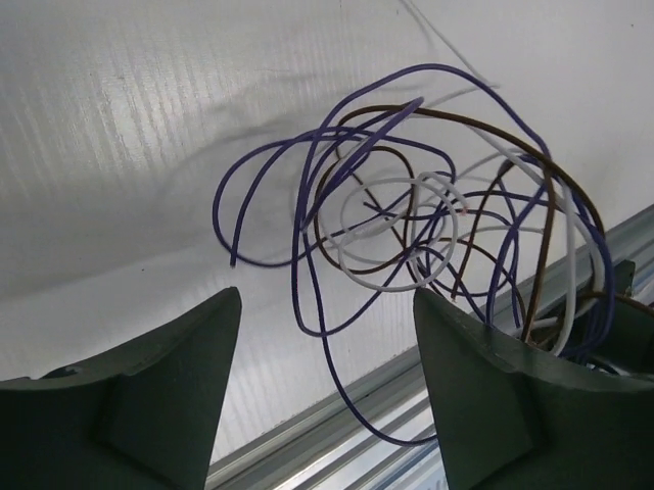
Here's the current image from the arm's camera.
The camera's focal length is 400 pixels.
- Find which of the spot at [529, 386] and the spot at [127, 68] lies farther from the camera.
1. the spot at [127, 68]
2. the spot at [529, 386]
- 1
- depth of the spot at [109, 246]
1. 22.1 cm
2. 14.5 cm
- 2
- Measured from the camera, is the spot at [37, 302] farther than the spot at [190, 348]?
1. No
2. Yes
- 2
- What's the camera's distance to the spot at [284, 142]?
1. 16.8 cm
2. 28.3 cm
3. 10.0 cm
4. 6.0 cm
- 1
- I'd like the distance from the camera to the spot at [294, 278].
1. 18.5 cm
2. 34.0 cm
- 1
